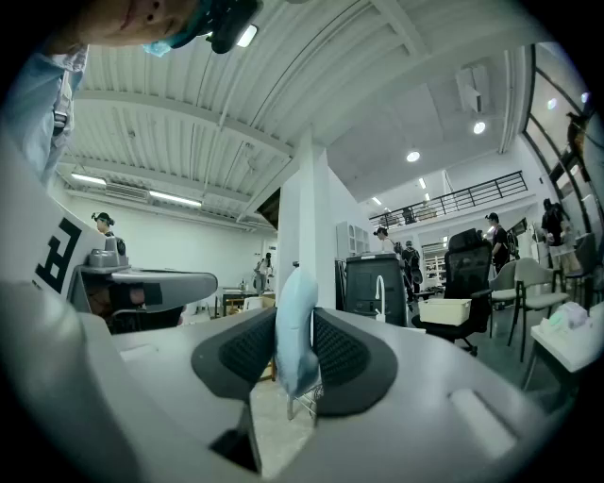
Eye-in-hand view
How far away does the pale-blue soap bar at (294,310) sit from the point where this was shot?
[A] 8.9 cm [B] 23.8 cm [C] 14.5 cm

[A] 8.9 cm

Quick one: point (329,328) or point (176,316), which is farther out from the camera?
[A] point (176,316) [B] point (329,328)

[A] point (176,316)

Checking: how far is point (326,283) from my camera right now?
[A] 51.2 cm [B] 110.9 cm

[B] 110.9 cm

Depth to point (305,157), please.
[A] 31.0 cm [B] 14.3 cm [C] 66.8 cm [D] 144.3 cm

[D] 144.3 cm

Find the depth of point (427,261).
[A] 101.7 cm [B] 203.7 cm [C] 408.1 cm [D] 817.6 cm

[C] 408.1 cm

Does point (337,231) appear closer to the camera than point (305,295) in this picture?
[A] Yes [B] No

[B] No

